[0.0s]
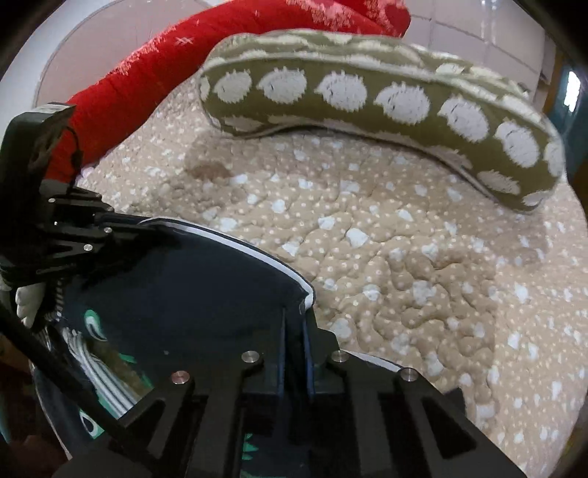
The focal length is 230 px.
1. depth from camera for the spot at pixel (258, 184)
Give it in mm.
180 millimetres
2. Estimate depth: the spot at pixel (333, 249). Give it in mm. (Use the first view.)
145 millimetres
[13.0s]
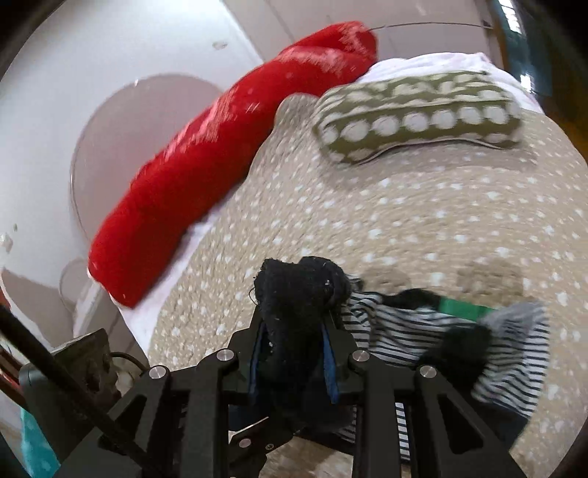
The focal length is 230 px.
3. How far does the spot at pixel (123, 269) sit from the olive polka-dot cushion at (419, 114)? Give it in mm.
619 millimetres
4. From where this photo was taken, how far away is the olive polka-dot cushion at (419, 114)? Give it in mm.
255 millimetres
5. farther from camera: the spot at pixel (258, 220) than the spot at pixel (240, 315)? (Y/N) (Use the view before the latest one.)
Y
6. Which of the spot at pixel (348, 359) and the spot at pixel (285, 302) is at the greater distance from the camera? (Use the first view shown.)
the spot at pixel (285, 302)
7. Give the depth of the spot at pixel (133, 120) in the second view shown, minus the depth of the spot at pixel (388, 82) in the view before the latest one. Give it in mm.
871 millimetres
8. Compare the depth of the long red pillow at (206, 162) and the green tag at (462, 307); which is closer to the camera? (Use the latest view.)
the green tag
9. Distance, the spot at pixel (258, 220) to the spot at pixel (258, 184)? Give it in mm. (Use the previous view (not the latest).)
38 millimetres
